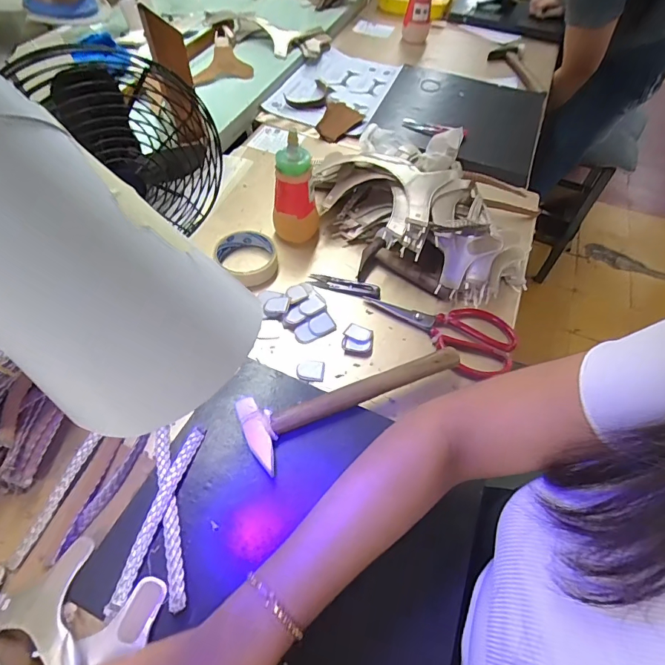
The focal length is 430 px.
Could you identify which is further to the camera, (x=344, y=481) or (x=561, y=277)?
(x=561, y=277)

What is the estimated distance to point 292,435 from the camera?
1.448ft

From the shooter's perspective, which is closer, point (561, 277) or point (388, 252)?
point (388, 252)

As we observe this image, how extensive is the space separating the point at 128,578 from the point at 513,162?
3.525 feet

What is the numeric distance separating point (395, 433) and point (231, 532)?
0.585ft

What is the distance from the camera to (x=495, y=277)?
582 mm

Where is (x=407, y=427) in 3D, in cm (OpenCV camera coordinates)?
(6.0, 7.7, 34.7)

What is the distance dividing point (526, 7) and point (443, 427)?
4.353 ft

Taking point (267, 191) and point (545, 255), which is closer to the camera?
point (267, 191)

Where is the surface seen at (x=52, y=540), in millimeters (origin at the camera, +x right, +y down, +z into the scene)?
(-253, 188, 387)

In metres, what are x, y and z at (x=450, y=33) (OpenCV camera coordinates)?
(0.288, -0.727, 1.042)

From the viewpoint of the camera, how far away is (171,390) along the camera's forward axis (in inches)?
6.72

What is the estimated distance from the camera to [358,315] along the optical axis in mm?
564

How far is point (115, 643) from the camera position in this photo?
329 millimetres

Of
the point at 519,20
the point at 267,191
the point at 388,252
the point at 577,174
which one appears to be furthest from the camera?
the point at 577,174

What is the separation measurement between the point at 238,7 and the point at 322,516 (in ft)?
4.150

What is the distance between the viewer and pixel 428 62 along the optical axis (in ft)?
3.538

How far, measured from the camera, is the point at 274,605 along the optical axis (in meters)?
0.286

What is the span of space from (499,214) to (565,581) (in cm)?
57.7

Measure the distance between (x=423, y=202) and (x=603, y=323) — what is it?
1252 mm

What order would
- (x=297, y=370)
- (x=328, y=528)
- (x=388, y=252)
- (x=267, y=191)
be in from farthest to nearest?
1. (x=267, y=191)
2. (x=388, y=252)
3. (x=297, y=370)
4. (x=328, y=528)

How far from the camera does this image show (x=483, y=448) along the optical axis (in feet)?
1.017

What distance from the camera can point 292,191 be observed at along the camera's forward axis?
564 millimetres
